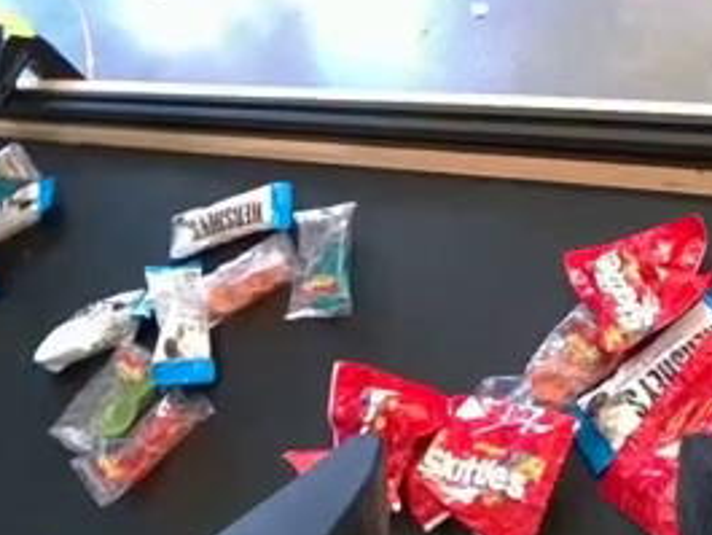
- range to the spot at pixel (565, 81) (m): 1.715
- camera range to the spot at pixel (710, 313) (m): 0.359
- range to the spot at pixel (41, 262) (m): 0.625
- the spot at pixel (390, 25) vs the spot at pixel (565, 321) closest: spot at pixel (565, 321)
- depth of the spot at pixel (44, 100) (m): 0.725
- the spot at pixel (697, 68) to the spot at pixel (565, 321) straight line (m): 1.362
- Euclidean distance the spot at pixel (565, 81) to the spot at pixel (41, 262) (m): 1.312
